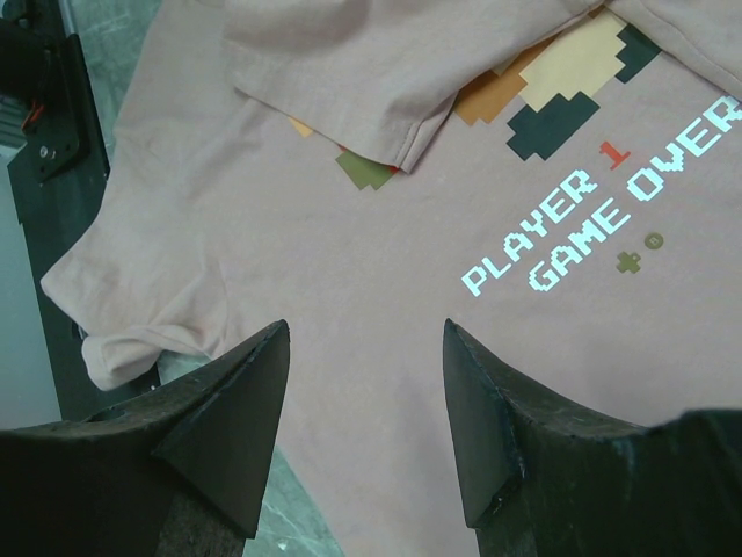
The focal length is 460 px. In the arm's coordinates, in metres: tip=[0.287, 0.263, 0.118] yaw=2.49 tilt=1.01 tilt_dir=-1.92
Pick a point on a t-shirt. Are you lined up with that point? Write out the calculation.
T-shirt: at (558, 215)
Going straight down, the gripper lands at: (456, 322)
Offset right in the image ≈ 0.052 m
Offset up in the image ≈ 0.054 m
Image right, in the arm's axes = (cos(yaw), sin(yaw)) = (cos(2.49), sin(2.49)) = (-0.795, 0.606)
Image up, in the arm's axes = (-sin(yaw), cos(yaw)) = (-0.606, -0.795)
Move = offset right × image right + offset up × image up = 0.052 × (-0.795, 0.606) + 0.054 × (-0.606, -0.795) = (-0.074, -0.011) m
Target = tip + move = (0.287, 0.263) + (-0.074, -0.011) = (0.213, 0.252) m
Length of the move = √((-0.074)² + (-0.011)²) = 0.075 m
Lined up (within 0.02 m)? 0.075 ≥ 0.02, so no
